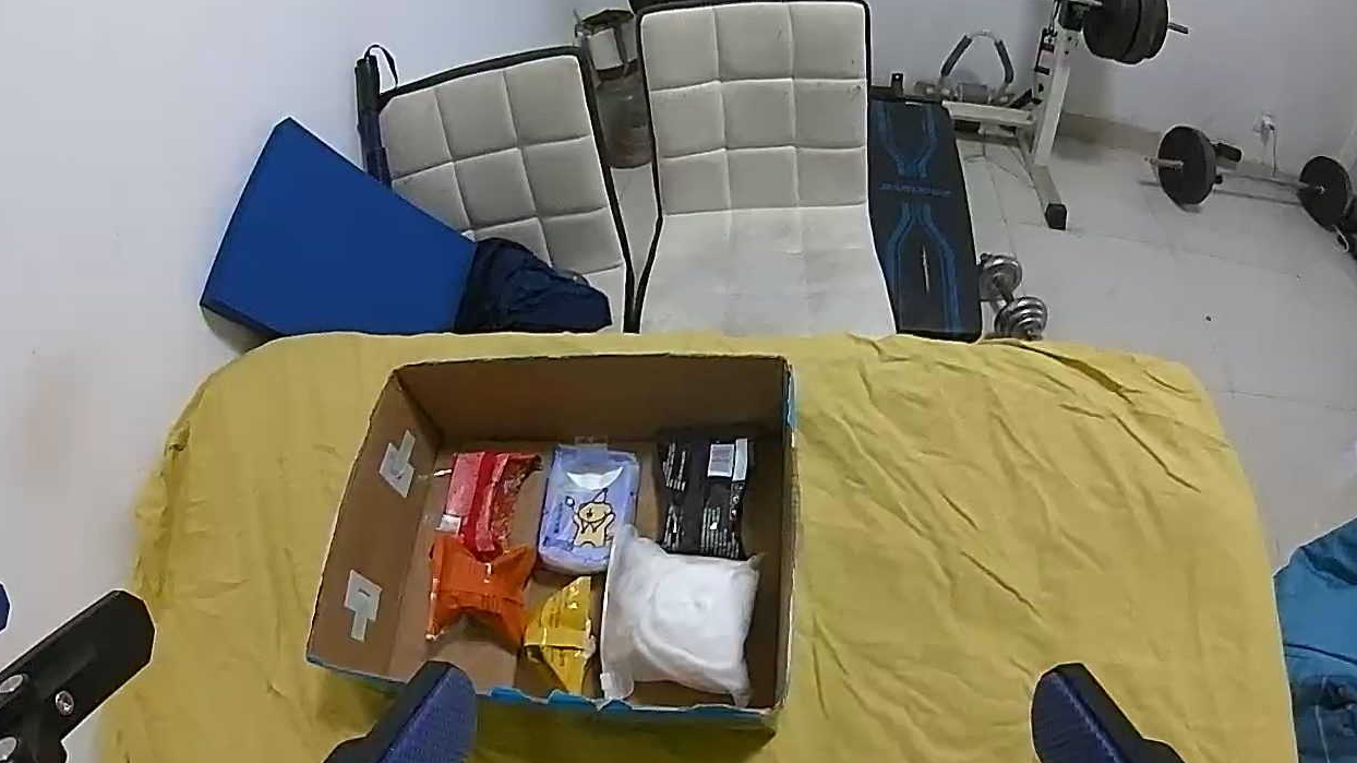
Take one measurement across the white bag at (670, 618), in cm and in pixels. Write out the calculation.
Actual size ≈ 10.1 cm
Edge pixels: (603, 613), (749, 625)
Size in the image = √((749 − 603)² + (625 − 613)²) = 146 px
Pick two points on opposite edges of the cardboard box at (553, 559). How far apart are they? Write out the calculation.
Actual size ≈ 26.9 cm
Edge pixels: (546, 705), (563, 356)
Size in the image = √((563 − 546)² + (705 − 356)²) = 349 px
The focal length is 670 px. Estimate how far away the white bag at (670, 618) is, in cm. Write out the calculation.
Depth = focal length × actual size ÷ size in the image = 670 × 10.1 ÷ 146 = 46.3 cm
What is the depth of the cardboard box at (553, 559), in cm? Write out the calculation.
Depth = focal length × actual size ÷ size in the image = 670 × 26.9 ÷ 349 = 51.6 cm
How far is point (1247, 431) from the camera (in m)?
1.392
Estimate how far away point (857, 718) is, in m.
0.461
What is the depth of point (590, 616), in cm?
47.5
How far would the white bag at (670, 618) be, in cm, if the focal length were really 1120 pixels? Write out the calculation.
Depth = focal length × actual size ÷ size in the image = 1120 × 10.1 ÷ 146 = 77.5 cm
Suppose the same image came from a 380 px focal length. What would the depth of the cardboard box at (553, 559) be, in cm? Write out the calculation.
Depth = focal length × actual size ÷ size in the image = 380 × 26.9 ÷ 349 = 29.3 cm
